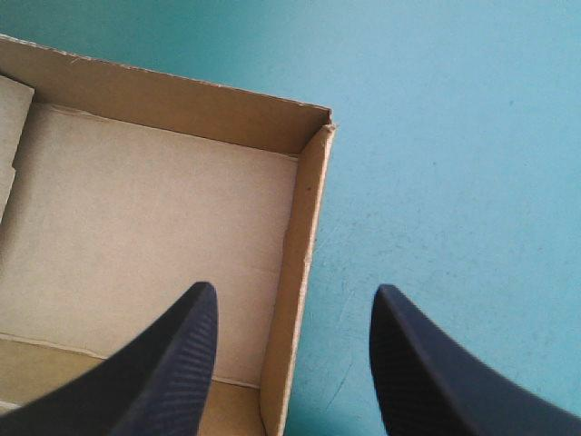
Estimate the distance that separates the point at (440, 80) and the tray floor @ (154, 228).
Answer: 26.4cm
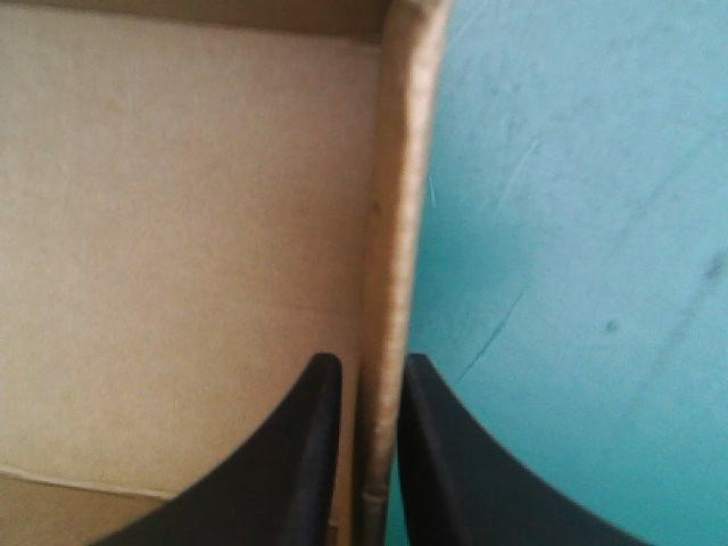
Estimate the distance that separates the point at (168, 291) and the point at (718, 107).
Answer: 18.0cm
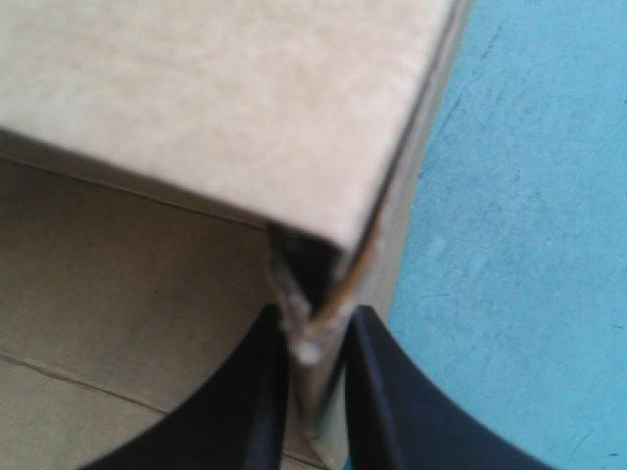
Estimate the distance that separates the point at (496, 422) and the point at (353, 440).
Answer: 14.1cm
